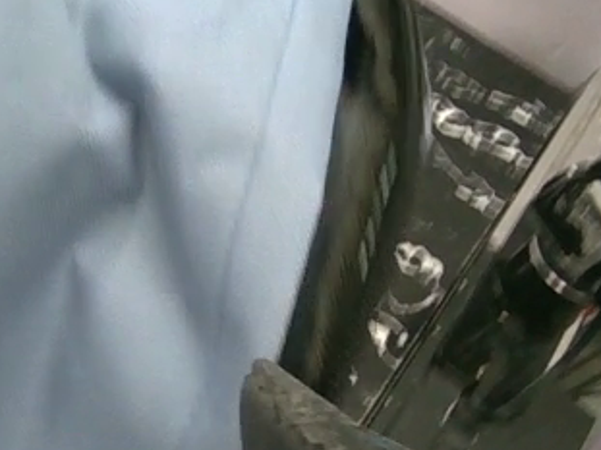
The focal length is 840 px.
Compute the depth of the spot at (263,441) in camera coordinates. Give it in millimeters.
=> 124 millimeters
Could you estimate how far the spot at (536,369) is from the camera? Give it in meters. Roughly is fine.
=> 0.63 meters
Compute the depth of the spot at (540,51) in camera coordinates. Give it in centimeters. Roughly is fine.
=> 87 centimeters
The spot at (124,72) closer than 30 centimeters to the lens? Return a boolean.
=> True
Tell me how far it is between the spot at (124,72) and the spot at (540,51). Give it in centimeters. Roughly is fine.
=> 74 centimeters
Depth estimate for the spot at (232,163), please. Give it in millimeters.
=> 190 millimeters
